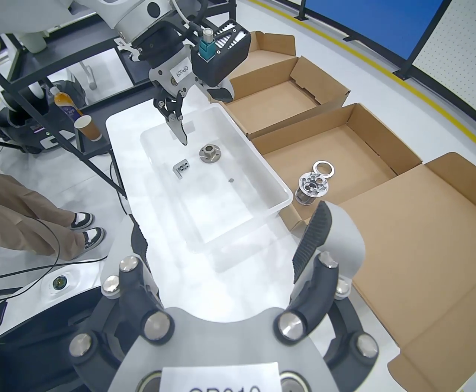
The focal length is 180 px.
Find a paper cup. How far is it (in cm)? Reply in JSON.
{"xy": [88, 127], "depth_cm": 90.4}
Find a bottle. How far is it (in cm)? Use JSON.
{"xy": [63, 104], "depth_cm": 83.0}
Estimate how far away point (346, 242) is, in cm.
7.8
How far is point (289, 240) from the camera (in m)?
0.356
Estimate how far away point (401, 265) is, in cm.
24.8
